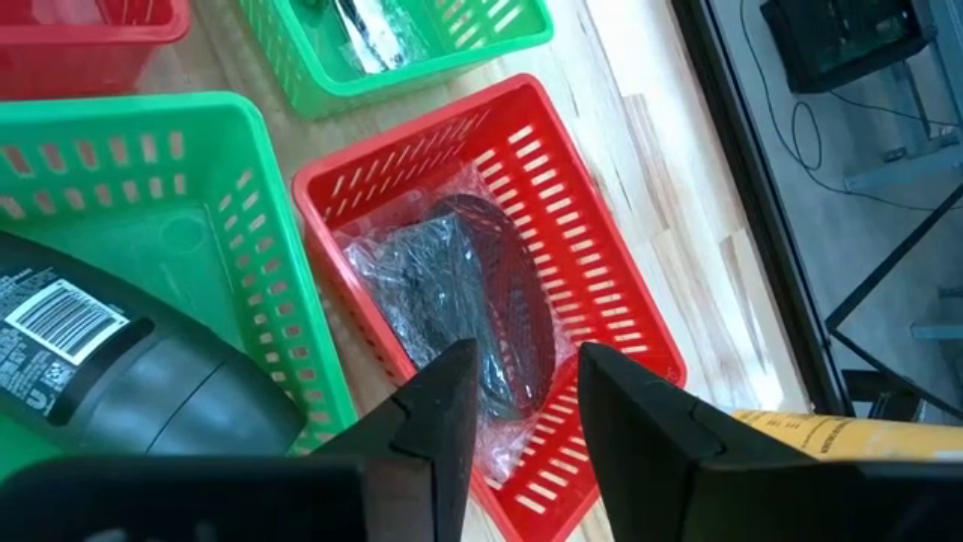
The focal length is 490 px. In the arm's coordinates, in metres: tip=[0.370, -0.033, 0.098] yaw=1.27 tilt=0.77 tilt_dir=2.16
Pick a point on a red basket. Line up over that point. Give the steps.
Red basket: at (500, 128)
Spot straight below the gripper: (370, 367)
Gap right in the picture ≈ 0.041 m
Gap up in the picture ≈ 0.103 m
Picture right, in the arm's axes = (cos(yaw), sin(yaw)) = (cos(1.27), sin(1.27)) = (0.296, 0.955)
Picture up, in the arm's axes = (-sin(yaw), cos(yaw)) = (-0.955, 0.296)
Move = gap right × picture right + gap up × picture up = 0.041 × (0.296, 0.955) + 0.103 × (-0.955, 0.296) = (-0.086, 0.070) m
Goal = tip + move = (0.370, -0.033) + (-0.086, 0.070) = (0.284, 0.037) m
Length of the move = √((-0.086)² + 0.070²) = 0.111 m
Lined up to begin with (within 0.02 m)? 0.111 ≥ 0.02, so no
